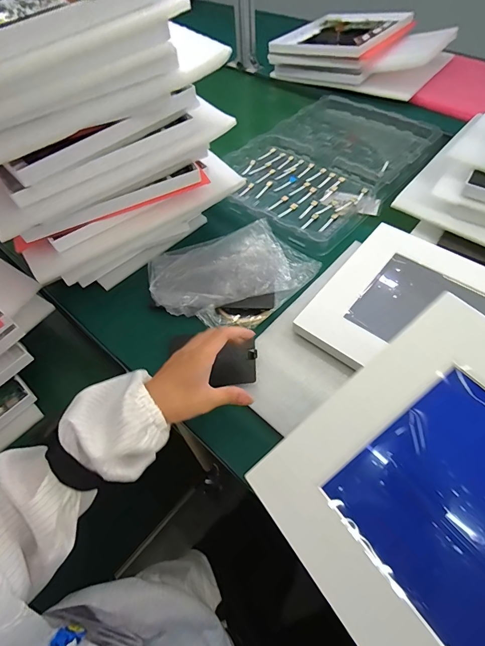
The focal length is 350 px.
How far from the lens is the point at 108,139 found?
1.385 feet

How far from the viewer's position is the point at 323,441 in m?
0.307

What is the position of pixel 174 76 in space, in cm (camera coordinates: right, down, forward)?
(-7.9, -28.6, 40.3)

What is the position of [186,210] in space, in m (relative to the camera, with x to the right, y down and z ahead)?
(-0.084, -0.169, 0.522)

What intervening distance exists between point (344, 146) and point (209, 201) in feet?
1.331

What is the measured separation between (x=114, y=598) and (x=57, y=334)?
1.190ft

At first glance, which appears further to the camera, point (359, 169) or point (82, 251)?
point (359, 169)

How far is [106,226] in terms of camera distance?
48.7cm

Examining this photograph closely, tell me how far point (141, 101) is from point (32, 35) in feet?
0.383

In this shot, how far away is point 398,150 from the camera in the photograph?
74.3cm

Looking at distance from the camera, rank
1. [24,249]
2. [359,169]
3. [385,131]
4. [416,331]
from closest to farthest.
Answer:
[416,331] → [24,249] → [359,169] → [385,131]

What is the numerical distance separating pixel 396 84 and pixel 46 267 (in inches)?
34.82

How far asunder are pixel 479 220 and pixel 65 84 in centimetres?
58.0

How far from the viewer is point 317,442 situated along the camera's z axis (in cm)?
30.9

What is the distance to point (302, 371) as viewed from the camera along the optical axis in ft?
1.505

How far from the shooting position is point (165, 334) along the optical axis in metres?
0.519

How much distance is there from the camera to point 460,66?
888 mm

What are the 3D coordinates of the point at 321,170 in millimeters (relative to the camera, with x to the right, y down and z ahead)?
(161, -310, 706)

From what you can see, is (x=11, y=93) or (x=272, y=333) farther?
(x=272, y=333)

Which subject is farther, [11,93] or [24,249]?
[24,249]

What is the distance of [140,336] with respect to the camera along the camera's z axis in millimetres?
523

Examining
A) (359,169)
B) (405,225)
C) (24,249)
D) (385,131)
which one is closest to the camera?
(24,249)

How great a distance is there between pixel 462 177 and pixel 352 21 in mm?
712
